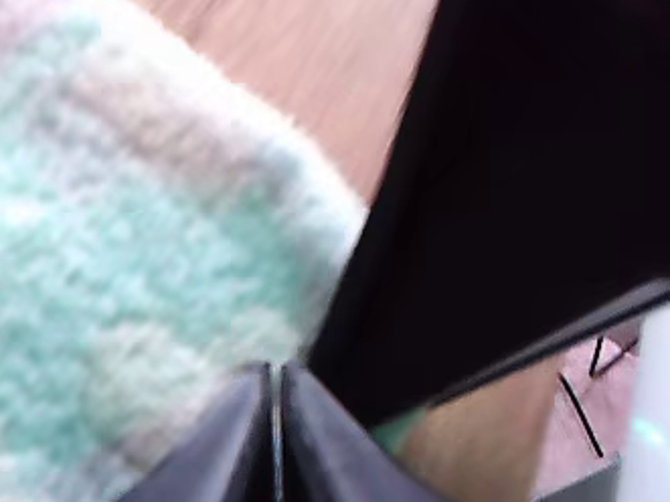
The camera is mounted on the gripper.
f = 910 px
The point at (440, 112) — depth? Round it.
4 inches
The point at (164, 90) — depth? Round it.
6 inches
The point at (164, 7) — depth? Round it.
7 inches
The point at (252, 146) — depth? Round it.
6 inches
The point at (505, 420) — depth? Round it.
6 inches
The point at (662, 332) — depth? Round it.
8 inches
